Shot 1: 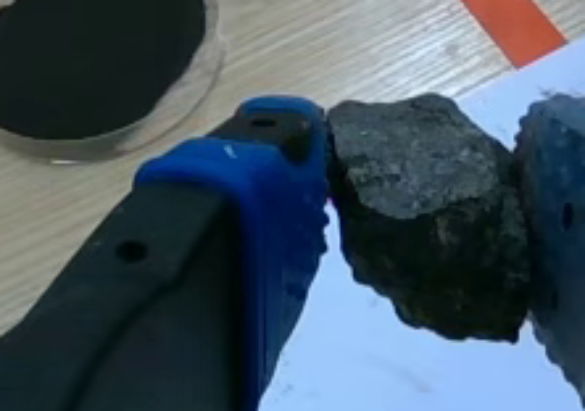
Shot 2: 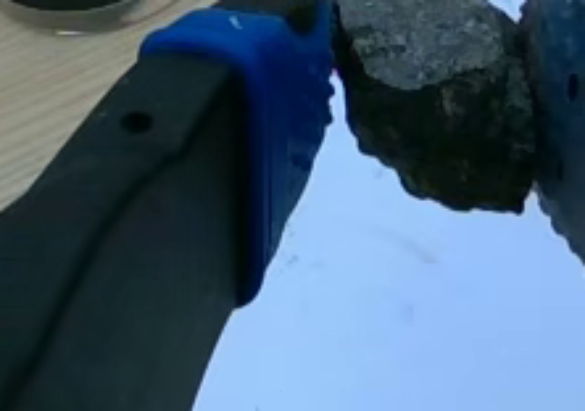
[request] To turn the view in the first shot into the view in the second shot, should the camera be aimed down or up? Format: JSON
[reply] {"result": "down"}
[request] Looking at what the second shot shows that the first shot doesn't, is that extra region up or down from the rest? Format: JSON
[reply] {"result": "down"}
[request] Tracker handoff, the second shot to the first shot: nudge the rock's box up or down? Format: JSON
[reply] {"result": "down"}
